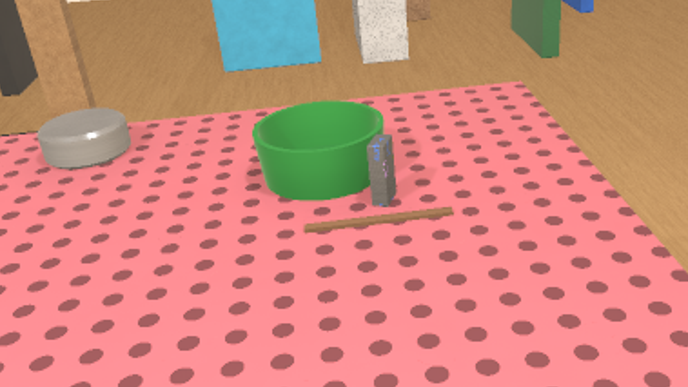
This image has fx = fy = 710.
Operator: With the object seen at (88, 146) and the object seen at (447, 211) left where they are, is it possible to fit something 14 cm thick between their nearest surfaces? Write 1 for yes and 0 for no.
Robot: 1
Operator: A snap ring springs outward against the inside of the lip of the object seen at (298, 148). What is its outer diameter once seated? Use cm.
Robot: 11
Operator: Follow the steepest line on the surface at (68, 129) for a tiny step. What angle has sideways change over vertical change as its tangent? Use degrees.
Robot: 89
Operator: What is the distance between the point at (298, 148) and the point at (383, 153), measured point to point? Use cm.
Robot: 15
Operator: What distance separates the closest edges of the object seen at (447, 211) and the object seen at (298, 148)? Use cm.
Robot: 4
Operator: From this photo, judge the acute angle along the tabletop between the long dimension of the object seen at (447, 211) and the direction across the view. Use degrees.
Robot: 3
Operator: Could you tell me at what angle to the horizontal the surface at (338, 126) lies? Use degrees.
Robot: 84
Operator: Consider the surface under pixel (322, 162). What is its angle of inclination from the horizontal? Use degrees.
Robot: 85
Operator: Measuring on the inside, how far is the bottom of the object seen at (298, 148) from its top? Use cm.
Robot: 4
